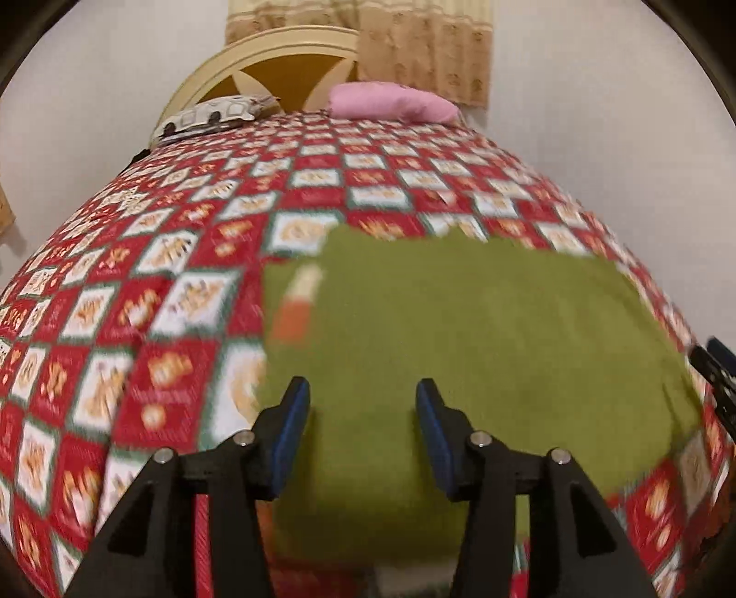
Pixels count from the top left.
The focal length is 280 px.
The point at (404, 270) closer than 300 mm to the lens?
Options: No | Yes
Yes
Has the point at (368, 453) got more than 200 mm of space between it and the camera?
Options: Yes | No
No
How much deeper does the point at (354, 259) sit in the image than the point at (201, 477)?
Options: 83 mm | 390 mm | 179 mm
179 mm
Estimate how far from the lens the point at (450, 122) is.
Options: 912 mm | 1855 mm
912 mm
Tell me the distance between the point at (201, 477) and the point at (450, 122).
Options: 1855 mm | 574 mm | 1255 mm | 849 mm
1255 mm
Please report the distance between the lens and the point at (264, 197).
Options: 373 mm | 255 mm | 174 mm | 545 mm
373 mm
